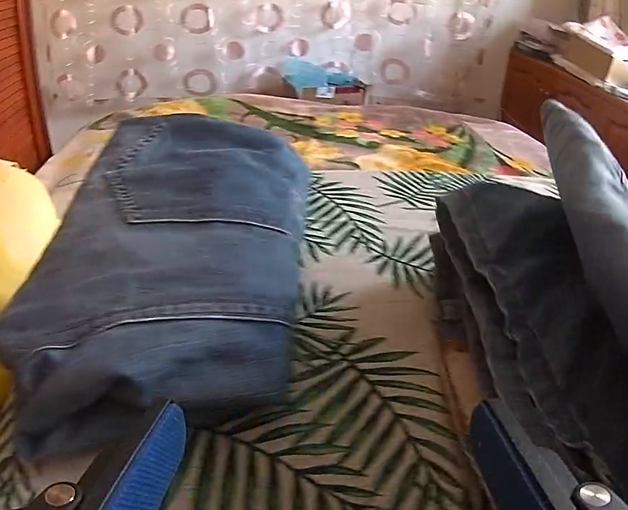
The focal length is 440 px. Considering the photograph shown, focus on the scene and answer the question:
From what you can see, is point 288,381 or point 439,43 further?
point 439,43

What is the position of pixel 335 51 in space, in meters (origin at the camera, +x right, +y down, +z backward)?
(0.093, -0.958, -1.908)

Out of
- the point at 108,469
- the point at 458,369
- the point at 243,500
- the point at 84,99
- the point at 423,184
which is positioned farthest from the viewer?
the point at 84,99

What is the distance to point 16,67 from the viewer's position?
2.747 feet

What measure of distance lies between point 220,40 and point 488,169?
1.33m

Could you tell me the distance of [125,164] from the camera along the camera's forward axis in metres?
0.30

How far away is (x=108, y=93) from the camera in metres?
1.80

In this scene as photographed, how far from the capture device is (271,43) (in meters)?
1.84

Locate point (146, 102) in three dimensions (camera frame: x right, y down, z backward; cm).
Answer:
(-78.0, -72.4, -187.5)

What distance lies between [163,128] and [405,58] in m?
1.90

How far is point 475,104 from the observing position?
2.11 metres

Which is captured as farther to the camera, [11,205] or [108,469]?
[11,205]

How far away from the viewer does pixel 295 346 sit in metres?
0.24

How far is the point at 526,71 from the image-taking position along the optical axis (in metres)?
1.88

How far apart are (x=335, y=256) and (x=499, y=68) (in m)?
2.18

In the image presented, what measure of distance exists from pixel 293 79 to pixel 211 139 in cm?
169.6

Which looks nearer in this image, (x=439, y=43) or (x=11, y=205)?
(x=11, y=205)

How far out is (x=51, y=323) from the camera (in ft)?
0.60

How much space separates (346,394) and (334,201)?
19.9 centimetres

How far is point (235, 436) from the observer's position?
19.3cm

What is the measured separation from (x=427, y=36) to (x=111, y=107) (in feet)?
5.02

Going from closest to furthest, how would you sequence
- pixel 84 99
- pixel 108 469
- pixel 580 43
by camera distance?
pixel 108 469 < pixel 580 43 < pixel 84 99

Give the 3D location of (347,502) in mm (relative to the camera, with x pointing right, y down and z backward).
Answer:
(14, 107, -169)
